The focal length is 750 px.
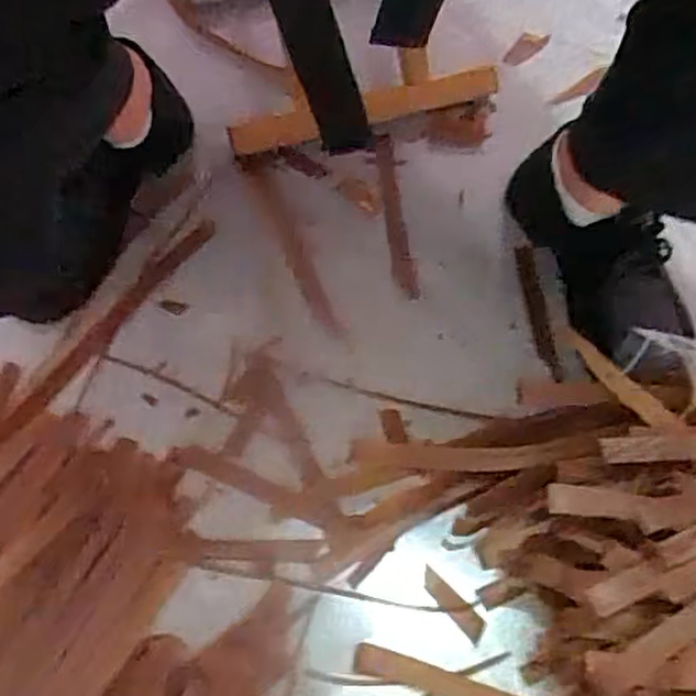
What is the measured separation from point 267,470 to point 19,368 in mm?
217

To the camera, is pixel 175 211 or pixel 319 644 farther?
pixel 175 211

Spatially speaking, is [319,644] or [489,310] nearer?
[319,644]

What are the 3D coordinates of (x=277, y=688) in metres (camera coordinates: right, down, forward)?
(-0.047, 0.230, 0.511)

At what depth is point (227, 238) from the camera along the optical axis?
0.668 m

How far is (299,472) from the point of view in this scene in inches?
23.06

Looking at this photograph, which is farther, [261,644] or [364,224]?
[364,224]

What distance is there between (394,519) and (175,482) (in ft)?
0.553

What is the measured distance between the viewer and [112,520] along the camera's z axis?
0.559 metres

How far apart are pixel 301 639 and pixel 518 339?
29.4 cm

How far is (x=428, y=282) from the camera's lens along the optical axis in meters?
0.668

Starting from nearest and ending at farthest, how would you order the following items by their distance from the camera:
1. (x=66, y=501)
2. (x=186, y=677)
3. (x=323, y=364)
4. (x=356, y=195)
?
(x=186, y=677) → (x=66, y=501) → (x=323, y=364) → (x=356, y=195)

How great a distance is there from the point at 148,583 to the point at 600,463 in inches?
12.85

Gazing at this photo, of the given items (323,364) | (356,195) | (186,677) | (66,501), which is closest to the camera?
(186,677)

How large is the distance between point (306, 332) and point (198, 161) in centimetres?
19.8

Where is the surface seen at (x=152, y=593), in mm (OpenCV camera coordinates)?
(-138, 172, 533)

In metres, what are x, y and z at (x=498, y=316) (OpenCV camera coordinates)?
(0.130, -0.028, 0.648)

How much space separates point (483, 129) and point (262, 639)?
50.5 cm

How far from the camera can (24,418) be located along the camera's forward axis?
0.592 meters

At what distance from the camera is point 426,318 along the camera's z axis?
0.652 metres

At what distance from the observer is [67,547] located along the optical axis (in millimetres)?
547

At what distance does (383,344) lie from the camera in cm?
63.8

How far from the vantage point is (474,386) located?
24.06 inches
